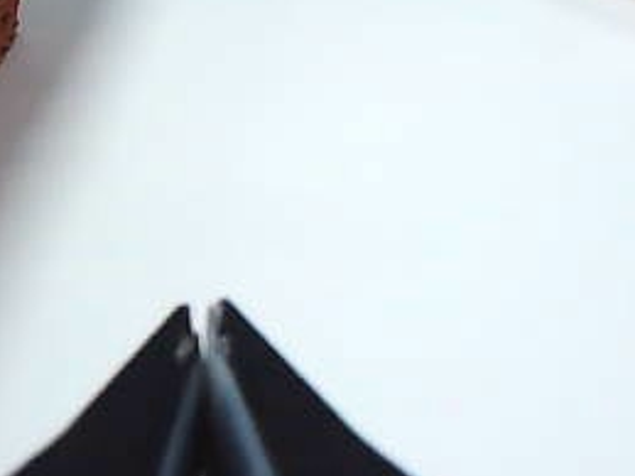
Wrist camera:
Prompt: Is the surface at 435,369 or is the surface at 572,182 the farther one from the camera?
Response: The surface at 572,182

Prompt: Which sits closer to the camera, the surface at 513,413 or the surface at 550,65, in this frame?
Response: The surface at 513,413

Prompt: Work out how far the surface at 540,290 is from the camera's viewpoint. Measure in inches.
Response: 11.3 in

